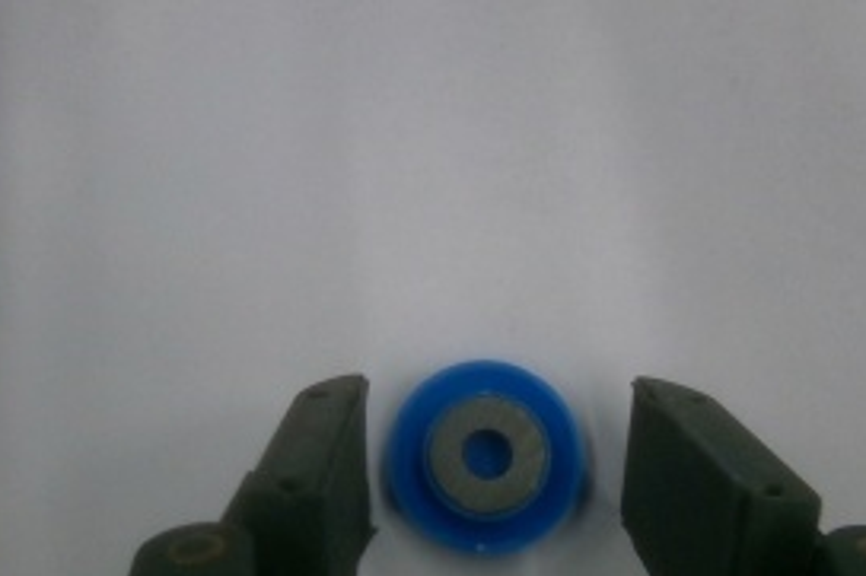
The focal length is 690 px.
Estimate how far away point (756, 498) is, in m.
0.064
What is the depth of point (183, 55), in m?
0.120
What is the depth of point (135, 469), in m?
0.109
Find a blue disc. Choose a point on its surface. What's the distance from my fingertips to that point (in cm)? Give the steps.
Where the fingertips would meet: at (489, 434), depth ≈ 11.2 cm
Blue disc: at (485, 463), depth ≈ 10.5 cm
Ahead = object depth − fingertip depth = 10.5 − 11.2 = -0.7 cm
Right of the fingertips ≈ -0.1 cm
Down from the fingertips ≈ 0.4 cm
Distance = √(ahead² + right² + down²) = √((-0.7)² + (-0.1)² + 0.4²) = 0.8 cm
